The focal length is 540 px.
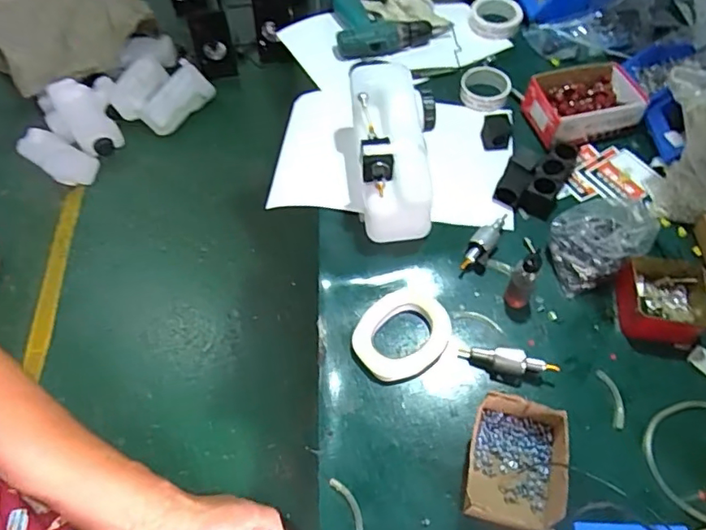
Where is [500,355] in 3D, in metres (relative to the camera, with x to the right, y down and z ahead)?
(0.190, 0.117, 0.691)

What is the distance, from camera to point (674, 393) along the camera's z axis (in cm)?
69.3

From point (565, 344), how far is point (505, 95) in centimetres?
49.2

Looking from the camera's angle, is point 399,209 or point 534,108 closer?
point 399,209

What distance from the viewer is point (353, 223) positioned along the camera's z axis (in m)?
0.84

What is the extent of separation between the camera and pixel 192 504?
0.44m

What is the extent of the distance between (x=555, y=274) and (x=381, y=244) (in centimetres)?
26.1

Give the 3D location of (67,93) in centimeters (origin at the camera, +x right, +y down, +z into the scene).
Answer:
(-90.6, -54.2, 175.9)

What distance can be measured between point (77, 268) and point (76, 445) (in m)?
1.40

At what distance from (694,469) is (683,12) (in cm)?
92.2

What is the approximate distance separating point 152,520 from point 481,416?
39.2 cm

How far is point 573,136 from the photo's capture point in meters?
0.91

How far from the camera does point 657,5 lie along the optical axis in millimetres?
1085

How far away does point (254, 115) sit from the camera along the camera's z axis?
1.85 meters

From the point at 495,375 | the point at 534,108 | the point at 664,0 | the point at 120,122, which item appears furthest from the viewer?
the point at 120,122

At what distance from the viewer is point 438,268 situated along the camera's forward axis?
801 mm

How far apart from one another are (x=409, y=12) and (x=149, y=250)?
105.2 cm

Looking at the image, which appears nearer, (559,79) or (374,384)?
(374,384)

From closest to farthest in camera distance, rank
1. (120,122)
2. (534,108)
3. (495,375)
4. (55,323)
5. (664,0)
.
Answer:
1. (495,375)
2. (534,108)
3. (664,0)
4. (55,323)
5. (120,122)

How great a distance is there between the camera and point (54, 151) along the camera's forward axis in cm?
179.1

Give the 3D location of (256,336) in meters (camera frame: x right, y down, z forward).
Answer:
(-0.270, 0.200, 1.530)

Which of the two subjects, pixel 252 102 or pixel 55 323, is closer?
pixel 55 323

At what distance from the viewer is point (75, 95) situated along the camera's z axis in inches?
69.67
